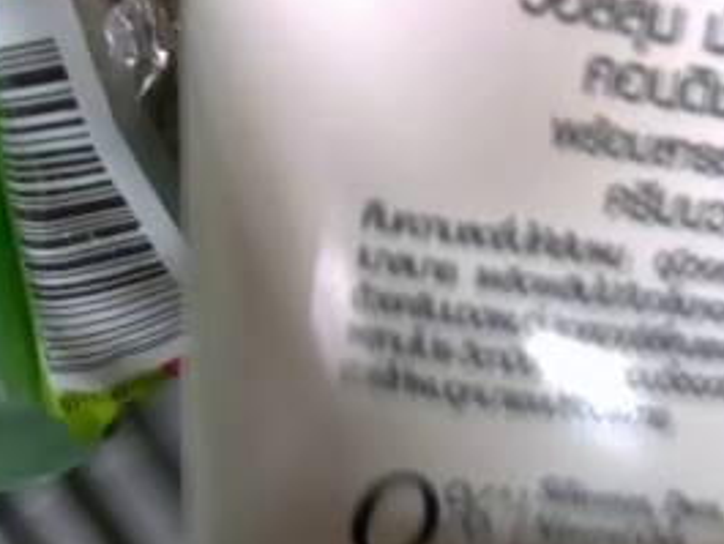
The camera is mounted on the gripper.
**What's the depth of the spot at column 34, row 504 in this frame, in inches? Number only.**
4.9

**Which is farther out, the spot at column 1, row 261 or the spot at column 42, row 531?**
spot at column 42, row 531

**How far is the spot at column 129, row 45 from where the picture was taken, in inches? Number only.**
3.2

